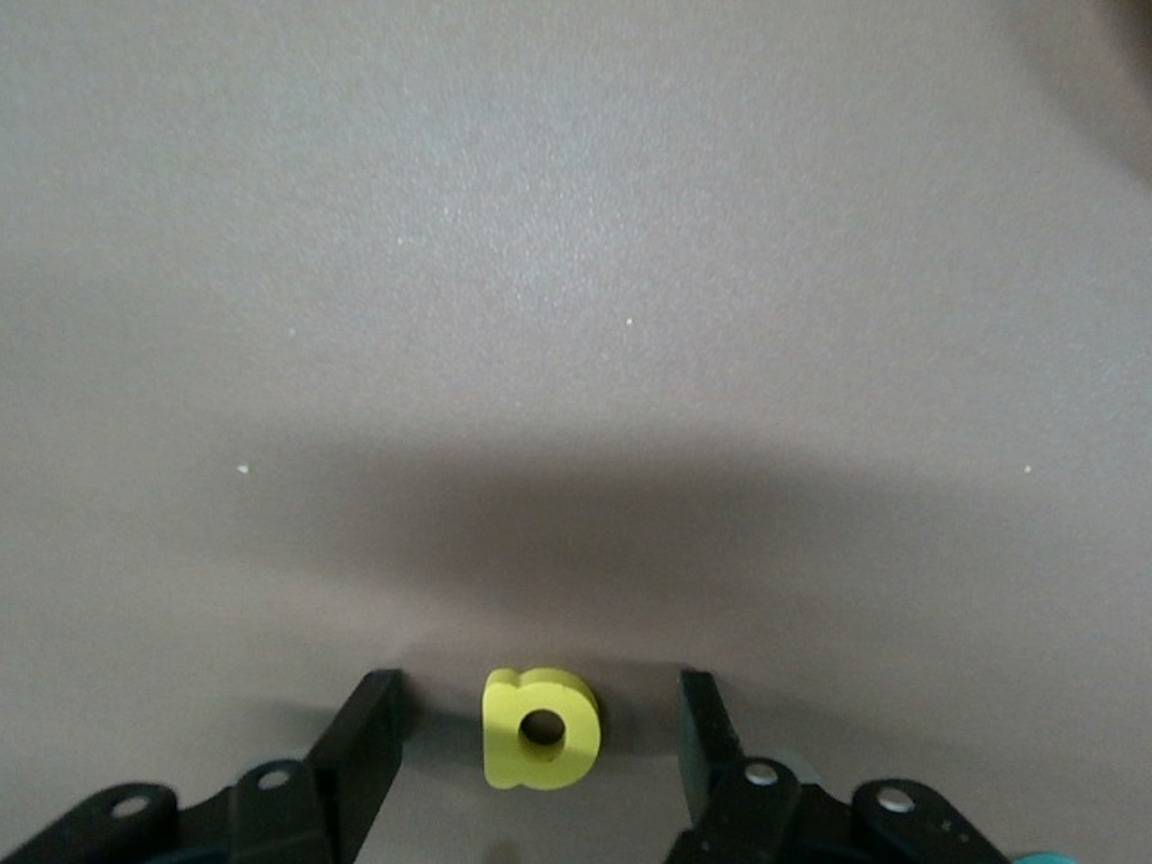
By my estimate, the yellow letter is 14.9 centimeters from the camera.
The yellow letter is approximately 2.5 centimeters in width.
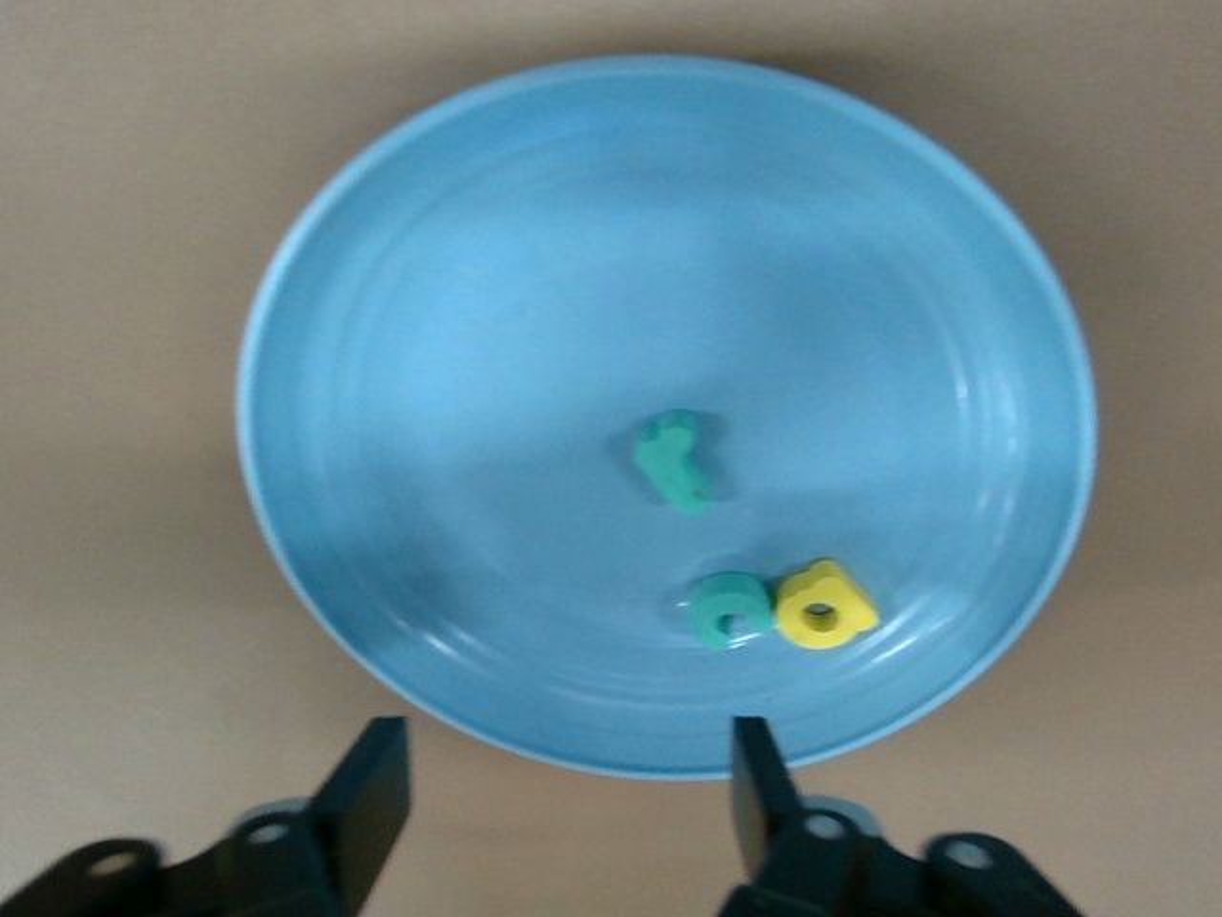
By my estimate, the blue plate is 16.4 centimeters from the camera.
The blue plate is approximately 18.7 centimeters in width.
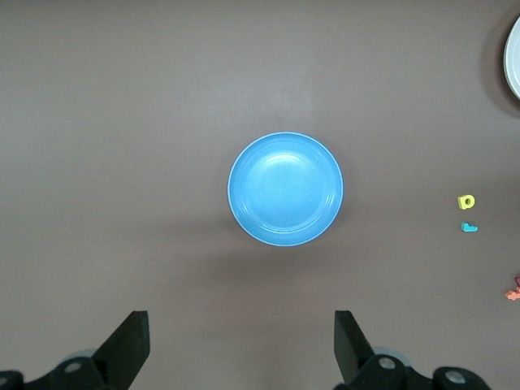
By my estimate, the blue plate is 55.7 centimeters from the camera.
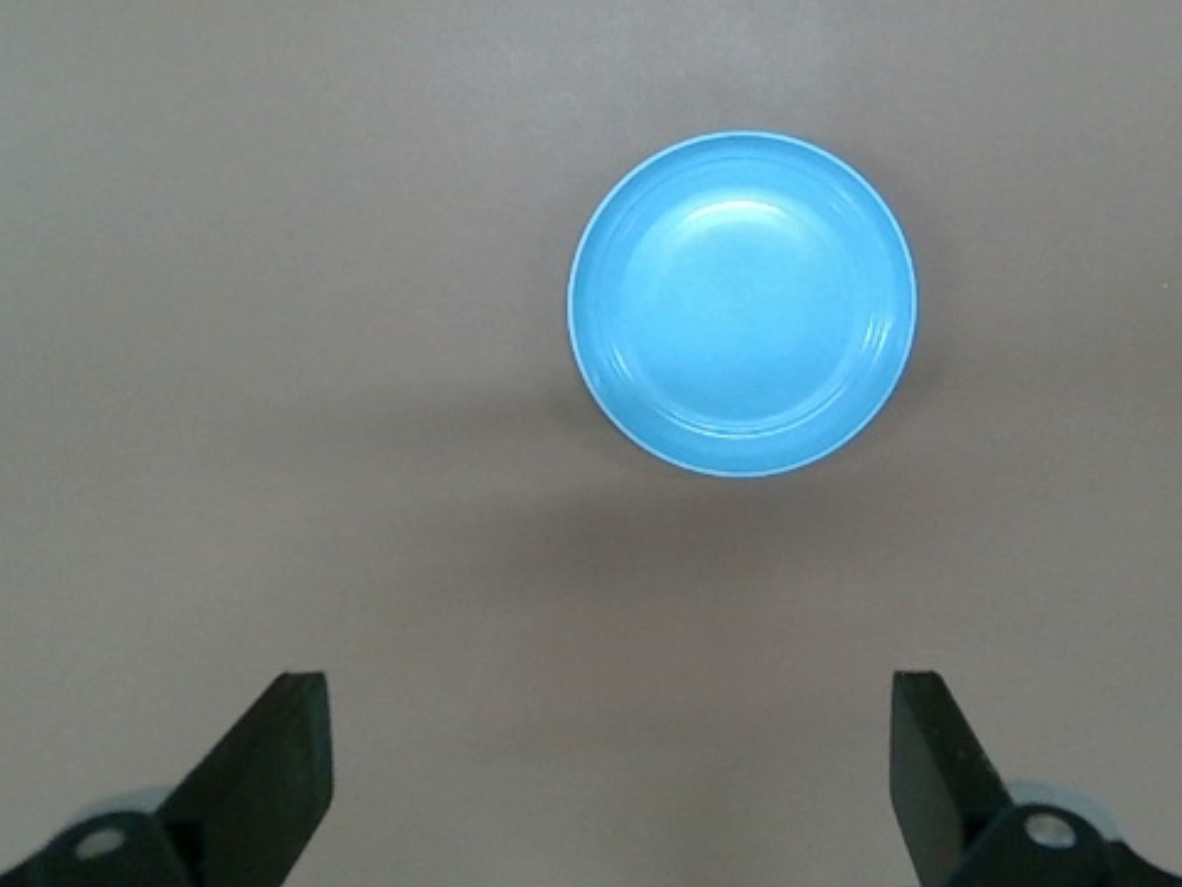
By my estimate, the blue plate is 55.8 centimeters from the camera.
